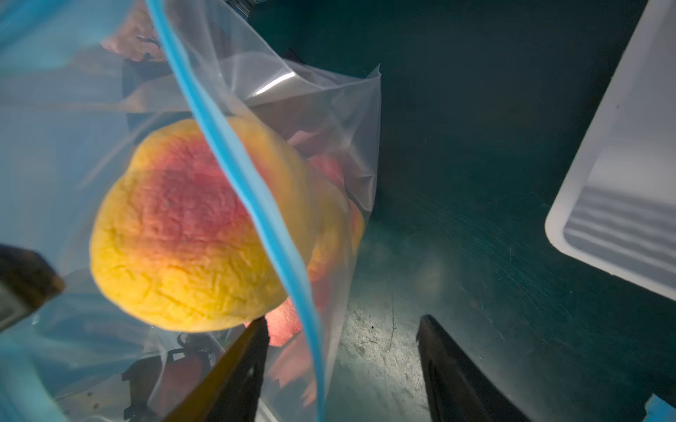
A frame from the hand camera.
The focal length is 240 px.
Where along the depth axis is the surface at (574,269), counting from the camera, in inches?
8.8 inches

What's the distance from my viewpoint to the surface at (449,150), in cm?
30.1 centimetres

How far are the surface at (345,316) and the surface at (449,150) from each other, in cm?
25.6 centimetres

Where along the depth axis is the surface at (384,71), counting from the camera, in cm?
37.2 centimetres

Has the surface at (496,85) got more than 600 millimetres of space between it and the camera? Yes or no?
No

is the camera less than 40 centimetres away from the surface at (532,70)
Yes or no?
Yes

